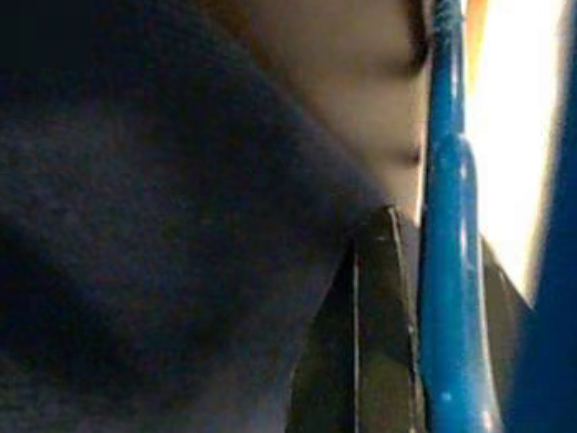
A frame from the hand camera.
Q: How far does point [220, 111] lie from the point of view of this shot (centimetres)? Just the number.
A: 9.6
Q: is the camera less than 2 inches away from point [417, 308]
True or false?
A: false
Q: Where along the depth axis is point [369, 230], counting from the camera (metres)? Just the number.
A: 0.084
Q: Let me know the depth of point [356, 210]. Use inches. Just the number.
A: 3.8
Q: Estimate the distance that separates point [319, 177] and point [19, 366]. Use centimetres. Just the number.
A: 4.1
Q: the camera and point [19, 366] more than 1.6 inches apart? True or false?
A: true
